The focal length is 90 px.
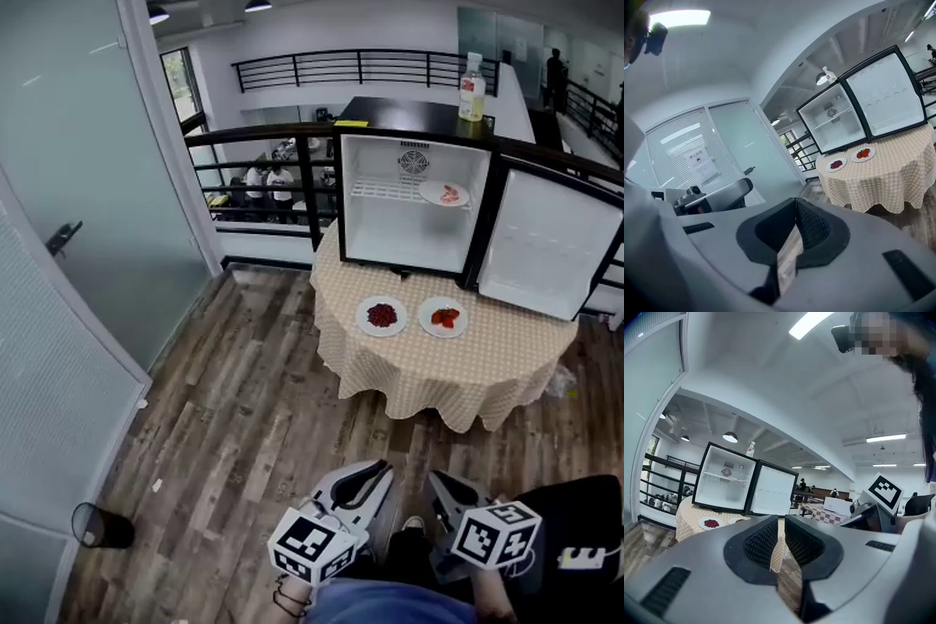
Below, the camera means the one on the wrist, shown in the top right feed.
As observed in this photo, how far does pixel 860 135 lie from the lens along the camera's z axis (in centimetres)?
52.5

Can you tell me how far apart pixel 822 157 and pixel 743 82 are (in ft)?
8.51

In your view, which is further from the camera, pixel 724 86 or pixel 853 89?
pixel 724 86

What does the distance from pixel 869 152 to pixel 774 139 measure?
1841mm

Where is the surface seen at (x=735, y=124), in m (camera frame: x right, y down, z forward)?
(-0.850, -0.584, 1.661)

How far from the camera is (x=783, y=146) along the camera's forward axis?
210.6 cm

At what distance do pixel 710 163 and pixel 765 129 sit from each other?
127.1 centimetres

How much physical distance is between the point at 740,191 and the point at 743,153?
1607 mm

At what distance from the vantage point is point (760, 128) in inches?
77.20

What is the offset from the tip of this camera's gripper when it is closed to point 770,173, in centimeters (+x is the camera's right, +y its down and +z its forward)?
(-20.1, 29.1, 170.6)

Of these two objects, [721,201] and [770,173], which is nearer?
[721,201]

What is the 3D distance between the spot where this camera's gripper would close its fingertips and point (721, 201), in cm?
9.3

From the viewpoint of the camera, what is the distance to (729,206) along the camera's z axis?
113 millimetres

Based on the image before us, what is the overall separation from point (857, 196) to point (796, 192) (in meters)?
1.80

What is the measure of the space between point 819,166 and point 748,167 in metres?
1.26

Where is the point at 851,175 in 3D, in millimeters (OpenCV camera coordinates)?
(359, 103, 381)

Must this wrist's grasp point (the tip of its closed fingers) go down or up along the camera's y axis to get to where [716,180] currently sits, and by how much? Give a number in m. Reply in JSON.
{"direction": "down", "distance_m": 0.296}

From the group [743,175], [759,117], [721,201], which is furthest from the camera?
[759,117]

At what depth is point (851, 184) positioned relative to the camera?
36.6cm

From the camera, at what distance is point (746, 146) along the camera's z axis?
1.68 meters

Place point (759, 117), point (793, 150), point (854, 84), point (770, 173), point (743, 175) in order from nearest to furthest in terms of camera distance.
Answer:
point (854, 84), point (743, 175), point (770, 173), point (759, 117), point (793, 150)

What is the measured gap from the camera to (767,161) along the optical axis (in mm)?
1859

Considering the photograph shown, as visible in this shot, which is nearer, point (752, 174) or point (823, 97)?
point (823, 97)

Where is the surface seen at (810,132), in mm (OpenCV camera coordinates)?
(259, -202, 739)

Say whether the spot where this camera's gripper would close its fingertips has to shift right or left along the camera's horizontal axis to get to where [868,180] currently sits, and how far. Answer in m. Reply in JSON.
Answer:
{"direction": "right", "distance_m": 0.375}

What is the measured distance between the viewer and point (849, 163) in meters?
0.46

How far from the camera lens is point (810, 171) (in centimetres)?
215.9
